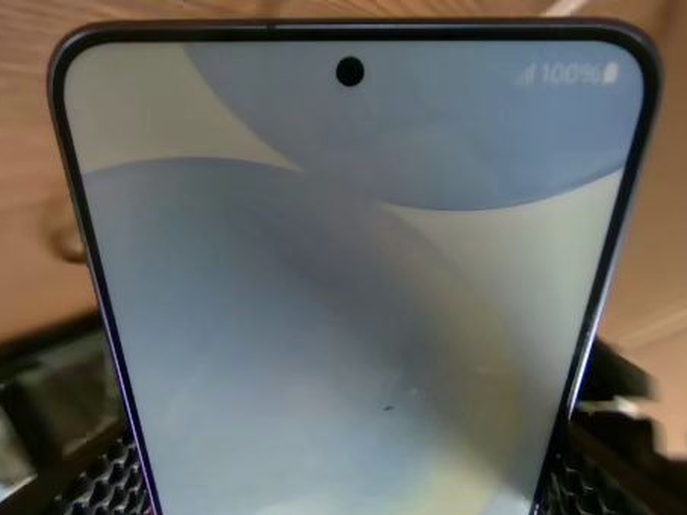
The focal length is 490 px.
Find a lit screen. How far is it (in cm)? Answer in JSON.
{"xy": [359, 303], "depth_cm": 7.1}
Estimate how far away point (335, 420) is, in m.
0.081
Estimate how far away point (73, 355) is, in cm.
40.1
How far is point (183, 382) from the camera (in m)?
0.079
